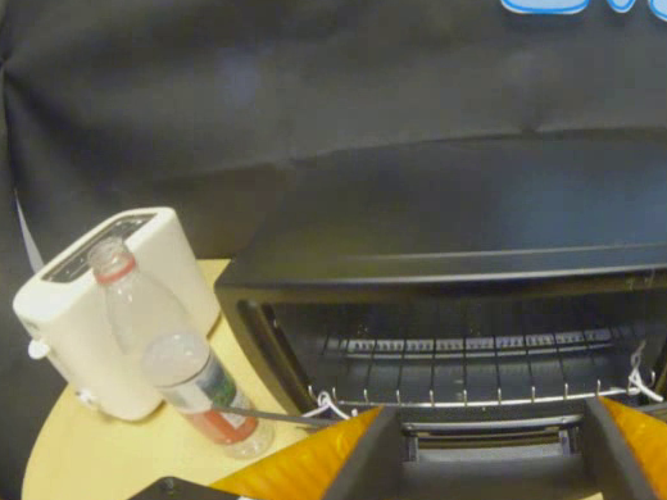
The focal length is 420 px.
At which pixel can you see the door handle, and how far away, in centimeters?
(494, 476), 13.1 centimeters

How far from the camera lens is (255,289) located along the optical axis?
0.214m

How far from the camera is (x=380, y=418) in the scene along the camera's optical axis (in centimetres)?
14.3

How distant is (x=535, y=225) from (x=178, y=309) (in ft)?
0.765

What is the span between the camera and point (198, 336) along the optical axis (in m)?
0.273

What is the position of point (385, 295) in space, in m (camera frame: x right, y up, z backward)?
(0.024, -0.024, -0.192)

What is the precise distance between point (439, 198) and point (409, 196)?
0.069 feet

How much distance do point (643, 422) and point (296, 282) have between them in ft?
0.545

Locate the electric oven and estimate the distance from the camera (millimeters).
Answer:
(507, 273), 171 millimeters

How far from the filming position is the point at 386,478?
125 mm

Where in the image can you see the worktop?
[84, 459]

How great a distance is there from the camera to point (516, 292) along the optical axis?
171 millimetres

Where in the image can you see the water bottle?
[167,363]

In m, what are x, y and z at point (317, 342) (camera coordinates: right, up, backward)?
(-0.014, -0.074, -0.290)

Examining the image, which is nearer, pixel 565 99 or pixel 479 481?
pixel 479 481

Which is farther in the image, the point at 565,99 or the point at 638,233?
the point at 565,99

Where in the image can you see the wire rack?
(468, 363)

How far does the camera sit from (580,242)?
0.178 meters

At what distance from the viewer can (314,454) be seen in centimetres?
11.7

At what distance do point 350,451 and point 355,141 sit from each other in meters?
0.461

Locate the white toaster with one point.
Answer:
[96,318]

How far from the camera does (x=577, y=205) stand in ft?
0.706

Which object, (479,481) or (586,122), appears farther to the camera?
(586,122)
